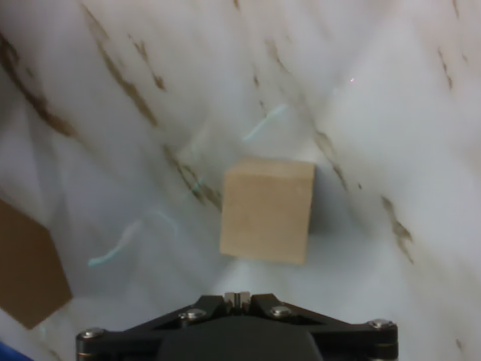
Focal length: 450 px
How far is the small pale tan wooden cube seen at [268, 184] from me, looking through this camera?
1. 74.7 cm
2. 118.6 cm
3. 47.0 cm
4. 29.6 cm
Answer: 4
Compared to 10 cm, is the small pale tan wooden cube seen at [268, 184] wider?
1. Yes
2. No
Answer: 2
